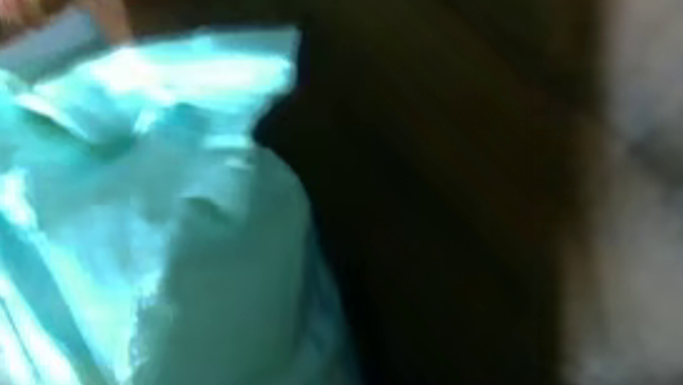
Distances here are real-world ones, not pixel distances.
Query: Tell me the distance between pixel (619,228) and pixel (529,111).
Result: 1.2 centimetres.
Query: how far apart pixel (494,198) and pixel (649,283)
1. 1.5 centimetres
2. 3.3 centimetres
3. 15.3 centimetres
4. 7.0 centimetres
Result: 1
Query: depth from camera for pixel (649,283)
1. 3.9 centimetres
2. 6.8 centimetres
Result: 2
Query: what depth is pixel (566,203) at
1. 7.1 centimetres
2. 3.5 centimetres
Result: 1
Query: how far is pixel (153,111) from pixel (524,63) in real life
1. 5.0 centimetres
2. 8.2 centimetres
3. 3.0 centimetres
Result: 3
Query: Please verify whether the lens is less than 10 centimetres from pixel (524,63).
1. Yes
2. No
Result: 1
